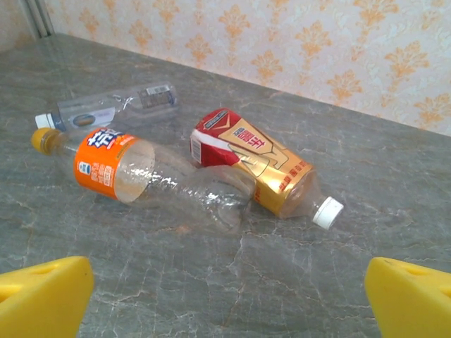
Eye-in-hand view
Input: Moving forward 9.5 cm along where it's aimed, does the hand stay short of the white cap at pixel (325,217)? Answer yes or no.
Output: yes
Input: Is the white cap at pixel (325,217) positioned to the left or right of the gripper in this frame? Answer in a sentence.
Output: Compared with the jaws, the white cap at pixel (325,217) is off to the right.
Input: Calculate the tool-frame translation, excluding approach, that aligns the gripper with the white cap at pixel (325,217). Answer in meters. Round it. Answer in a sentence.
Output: Aligning the claw with the white cap at pixel (325,217) in the tool frame takes 0.09 m to the right and 0.09 m down.
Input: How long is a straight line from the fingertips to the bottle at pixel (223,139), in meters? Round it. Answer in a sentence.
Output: From the fingertips, the distance to the bottle at pixel (223,139) comes to 0.22 m.
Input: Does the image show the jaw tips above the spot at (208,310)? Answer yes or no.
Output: Yes.
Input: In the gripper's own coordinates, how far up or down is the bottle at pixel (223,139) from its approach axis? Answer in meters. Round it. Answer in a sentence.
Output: The TCP, moving up or down in the gripper's frame to center on the bottle at pixel (223,139), needs to go 0.03 m down.
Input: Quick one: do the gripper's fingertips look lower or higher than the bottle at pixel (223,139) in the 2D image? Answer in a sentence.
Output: The gripper's fingertips are lower in the 2D image.
